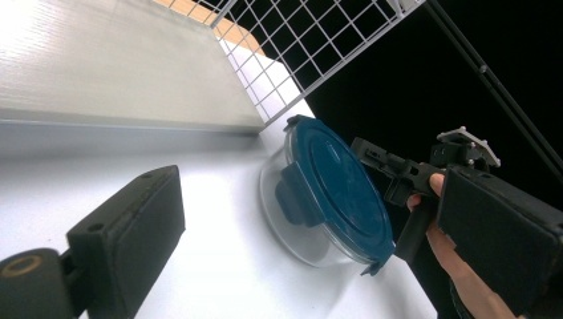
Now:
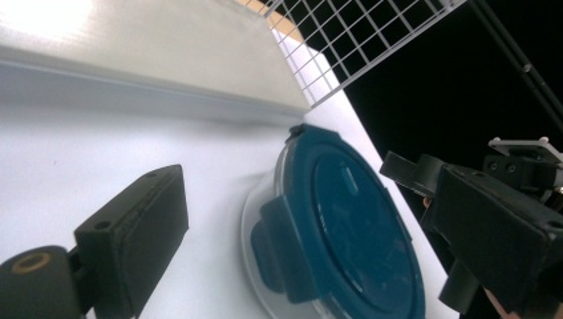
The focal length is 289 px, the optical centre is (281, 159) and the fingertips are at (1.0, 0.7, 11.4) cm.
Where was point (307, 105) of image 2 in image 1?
[261, 123]
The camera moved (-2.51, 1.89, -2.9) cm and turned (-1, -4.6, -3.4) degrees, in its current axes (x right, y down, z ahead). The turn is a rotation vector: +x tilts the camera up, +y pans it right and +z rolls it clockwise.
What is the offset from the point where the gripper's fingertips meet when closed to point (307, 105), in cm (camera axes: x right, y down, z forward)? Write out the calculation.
Match in image 1: (261, 123)
Lens distortion: small
Corrected for the turn = (261, 123) rotated by (1, 4.6, 3.4) degrees = (287, 118)
Parallax in x = 287 - 307 = -20 px
Pixels from centre = 287 - 281 = 6 px
Depth = (focal length · move right - pixels from centre · move ahead) / parallax = (289 · (-2.51) - 6 · (-2.9)) / (-20) = (-725.39 - (-17.4)) / (-20) = -707.99 / (-20) = 35.4 cm
Right of the camera = (x - centre x) · depth / focal length = (307 - 281) · 35.4 / 289 = 3.2 cm
Down from the camera = (y - centre y) · depth / focal length = (105 - 159) · 35.4 / 289 = -6.6 cm
From the fingertips = (right, down, depth) - fingertips = (3.2, -6.6, 35.4) - (1.0, 0.7, 11.4) = (2.2, -7.3, 24.0) cm
Would closing now pinch that exact spot? no
